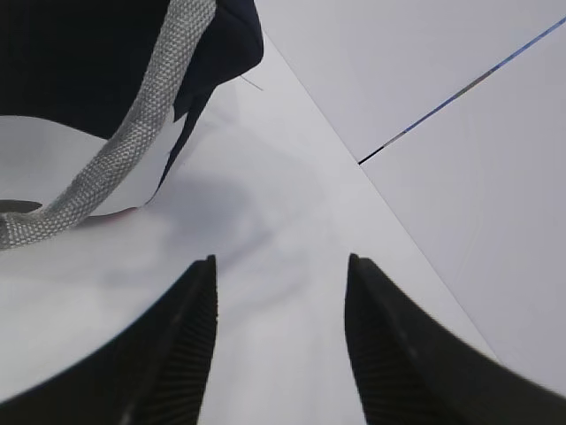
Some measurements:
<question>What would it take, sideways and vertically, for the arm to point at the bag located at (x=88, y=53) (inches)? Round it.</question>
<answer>The offset is 3 inches left and 2 inches up.</answer>
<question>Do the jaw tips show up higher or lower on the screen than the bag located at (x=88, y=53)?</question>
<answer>In the picture, the jaw tips appear lower than the bag located at (x=88, y=53).</answer>
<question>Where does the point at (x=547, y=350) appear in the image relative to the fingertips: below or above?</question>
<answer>In the image, the point at (x=547, y=350) is below the fingertips.</answer>
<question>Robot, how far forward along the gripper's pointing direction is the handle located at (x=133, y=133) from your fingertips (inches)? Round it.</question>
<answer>Approx. 3 inches.</answer>
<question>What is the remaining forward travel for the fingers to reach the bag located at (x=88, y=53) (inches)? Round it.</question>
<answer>The bag located at (x=88, y=53) is 4 inches ahead.</answer>
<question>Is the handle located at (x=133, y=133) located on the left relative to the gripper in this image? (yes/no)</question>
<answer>Yes.</answer>
